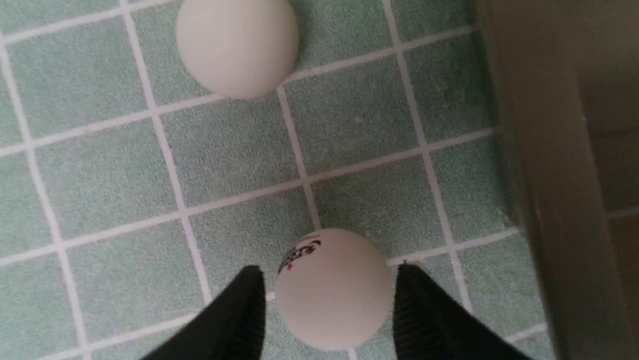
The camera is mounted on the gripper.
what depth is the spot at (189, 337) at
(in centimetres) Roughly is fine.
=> Approximately 8cm.
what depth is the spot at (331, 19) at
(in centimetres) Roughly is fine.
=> Approximately 18cm.
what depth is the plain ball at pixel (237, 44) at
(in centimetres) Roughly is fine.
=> Approximately 14cm.
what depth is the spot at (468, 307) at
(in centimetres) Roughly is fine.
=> Approximately 18cm.
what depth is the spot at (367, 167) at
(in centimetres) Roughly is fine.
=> Approximately 18cm.
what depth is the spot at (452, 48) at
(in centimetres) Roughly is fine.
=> Approximately 18cm.
